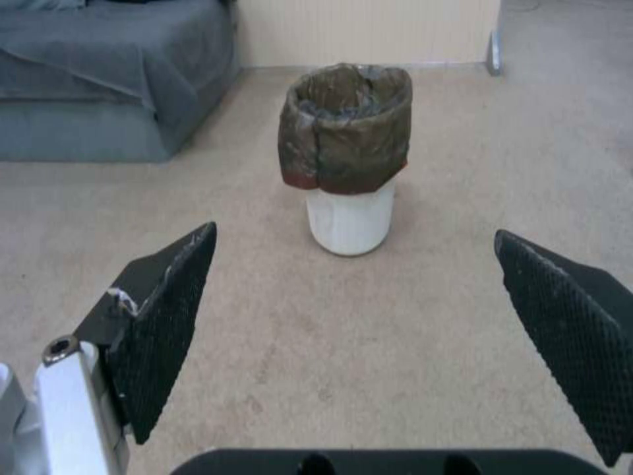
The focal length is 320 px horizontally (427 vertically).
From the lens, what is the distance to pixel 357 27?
4.882 feet

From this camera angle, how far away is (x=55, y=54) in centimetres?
91.3

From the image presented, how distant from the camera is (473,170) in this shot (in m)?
0.912

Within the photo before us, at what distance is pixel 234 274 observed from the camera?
2.298 ft

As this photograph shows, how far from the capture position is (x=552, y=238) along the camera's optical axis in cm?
71.2

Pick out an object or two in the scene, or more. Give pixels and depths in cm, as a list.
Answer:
- bin (347,159): 58.4 cm

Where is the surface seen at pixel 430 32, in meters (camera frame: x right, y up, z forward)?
(0.520, 0.716, 1.459)

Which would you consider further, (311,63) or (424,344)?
(311,63)

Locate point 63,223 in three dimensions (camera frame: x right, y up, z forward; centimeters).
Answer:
(-68.0, 3.9, 86.1)

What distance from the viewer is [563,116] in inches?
43.19

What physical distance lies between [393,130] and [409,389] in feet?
1.096

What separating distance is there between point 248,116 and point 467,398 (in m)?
1.067

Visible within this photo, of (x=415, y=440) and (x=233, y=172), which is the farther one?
(x=233, y=172)

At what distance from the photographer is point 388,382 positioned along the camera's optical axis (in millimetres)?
516

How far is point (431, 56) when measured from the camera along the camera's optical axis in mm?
1503

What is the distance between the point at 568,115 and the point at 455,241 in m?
0.747

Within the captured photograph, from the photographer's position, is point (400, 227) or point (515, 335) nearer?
point (515, 335)

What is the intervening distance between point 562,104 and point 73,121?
167.6cm
